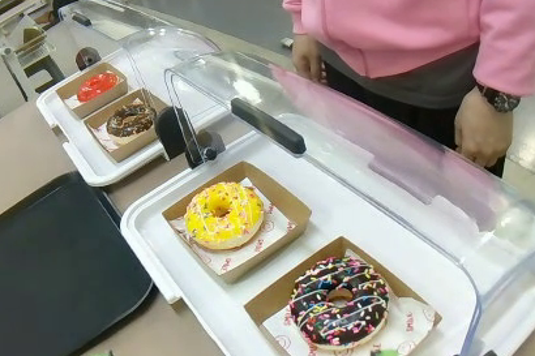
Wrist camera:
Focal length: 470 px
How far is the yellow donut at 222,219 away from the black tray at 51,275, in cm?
25.5 centimetres
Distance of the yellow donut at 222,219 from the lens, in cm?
54.5 centimetres
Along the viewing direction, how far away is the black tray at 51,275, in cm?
61.0 centimetres
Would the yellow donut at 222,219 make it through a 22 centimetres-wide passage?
yes
